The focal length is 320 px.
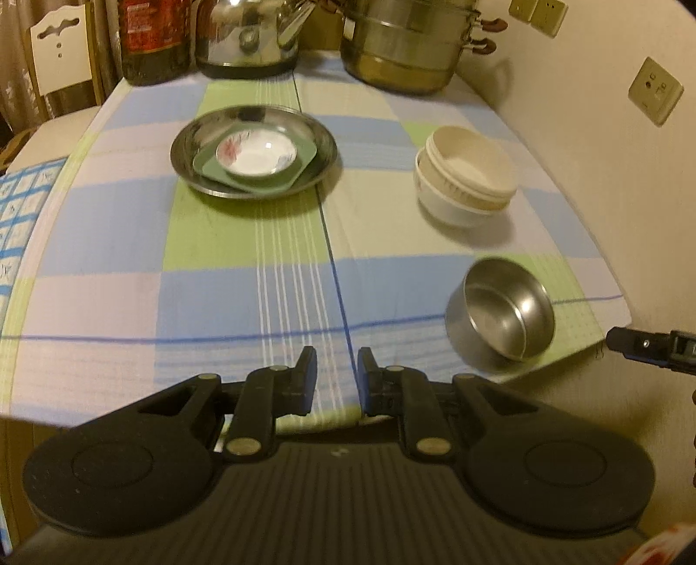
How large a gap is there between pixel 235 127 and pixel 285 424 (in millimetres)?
396

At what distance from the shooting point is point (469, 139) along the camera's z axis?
1.200 ft

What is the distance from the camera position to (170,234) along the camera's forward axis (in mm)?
320

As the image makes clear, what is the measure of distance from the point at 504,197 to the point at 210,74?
1.931ft

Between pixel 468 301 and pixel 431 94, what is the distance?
20.34 inches

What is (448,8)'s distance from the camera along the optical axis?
1.372 feet

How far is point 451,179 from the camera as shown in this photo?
308 millimetres

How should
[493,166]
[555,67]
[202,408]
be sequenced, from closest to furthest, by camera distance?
[202,408], [493,166], [555,67]

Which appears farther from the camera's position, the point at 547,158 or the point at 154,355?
the point at 547,158

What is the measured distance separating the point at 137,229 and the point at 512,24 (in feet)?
2.799

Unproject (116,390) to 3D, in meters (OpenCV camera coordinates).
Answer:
(-0.195, 0.101, 0.222)

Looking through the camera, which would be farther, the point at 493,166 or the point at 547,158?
the point at 547,158

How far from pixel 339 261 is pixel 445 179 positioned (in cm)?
13.9

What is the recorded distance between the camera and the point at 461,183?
0.306 m

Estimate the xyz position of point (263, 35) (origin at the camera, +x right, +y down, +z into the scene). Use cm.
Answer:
(-14.6, -45.7, 48.1)

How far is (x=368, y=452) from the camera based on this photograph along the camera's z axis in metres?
0.059

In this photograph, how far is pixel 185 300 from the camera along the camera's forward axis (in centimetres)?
28.3

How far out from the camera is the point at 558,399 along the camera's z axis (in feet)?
1.744

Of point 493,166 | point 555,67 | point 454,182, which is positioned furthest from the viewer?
point 555,67

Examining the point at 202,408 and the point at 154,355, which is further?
the point at 154,355

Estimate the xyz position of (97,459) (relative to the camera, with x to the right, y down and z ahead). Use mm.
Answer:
(-50, 38, 44)

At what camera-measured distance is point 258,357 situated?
26.8 cm

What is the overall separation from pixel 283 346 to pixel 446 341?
15.7 cm
